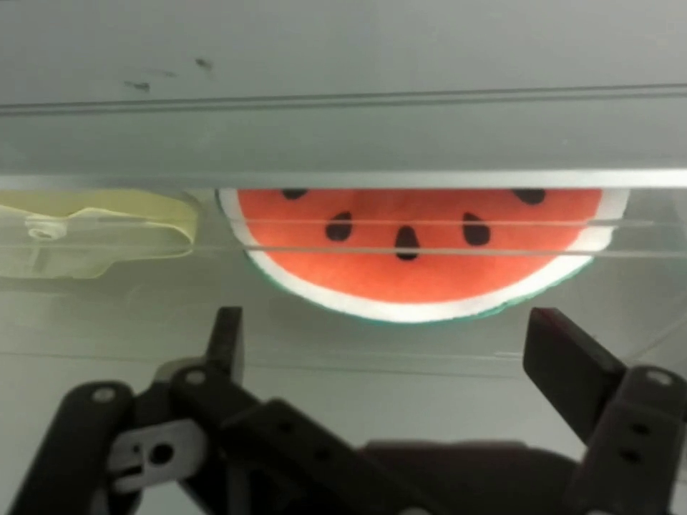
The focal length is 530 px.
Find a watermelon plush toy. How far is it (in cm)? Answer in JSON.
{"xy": [414, 280], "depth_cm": 17.3}
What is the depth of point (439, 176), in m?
0.105
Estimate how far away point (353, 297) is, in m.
0.175
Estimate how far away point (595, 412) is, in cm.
12.7
